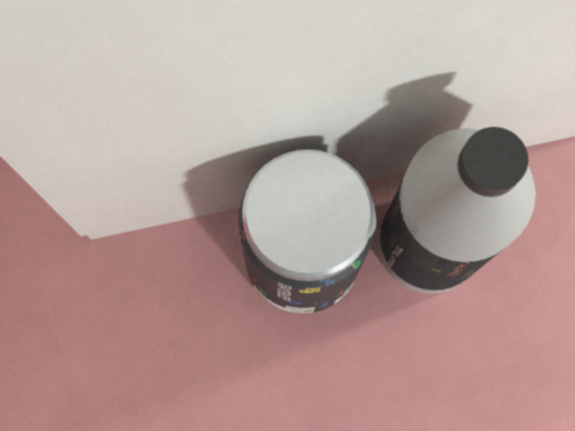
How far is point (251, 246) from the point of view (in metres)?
0.494

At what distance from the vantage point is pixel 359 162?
58.5cm

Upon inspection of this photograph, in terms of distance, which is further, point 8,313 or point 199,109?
point 8,313

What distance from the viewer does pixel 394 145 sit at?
0.562 m

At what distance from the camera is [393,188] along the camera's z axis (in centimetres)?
63.2

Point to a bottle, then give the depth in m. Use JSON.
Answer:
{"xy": [456, 208], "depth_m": 0.462}

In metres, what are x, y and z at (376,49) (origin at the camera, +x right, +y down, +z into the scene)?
(0.038, -0.071, 0.408)

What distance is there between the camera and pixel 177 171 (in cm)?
51.6

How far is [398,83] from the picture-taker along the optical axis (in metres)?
0.456

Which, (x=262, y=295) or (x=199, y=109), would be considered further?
(x=262, y=295)

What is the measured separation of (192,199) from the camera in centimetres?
58.2

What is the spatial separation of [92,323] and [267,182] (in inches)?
7.26

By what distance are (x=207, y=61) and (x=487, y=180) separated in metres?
0.139

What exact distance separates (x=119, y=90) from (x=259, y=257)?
13.7cm

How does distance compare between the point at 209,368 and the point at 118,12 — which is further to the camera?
the point at 209,368

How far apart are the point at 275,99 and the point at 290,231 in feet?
0.258

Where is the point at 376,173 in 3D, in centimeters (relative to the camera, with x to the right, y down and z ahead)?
(5.8, -2.7, 62.1)

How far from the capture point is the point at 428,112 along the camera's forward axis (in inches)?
20.24
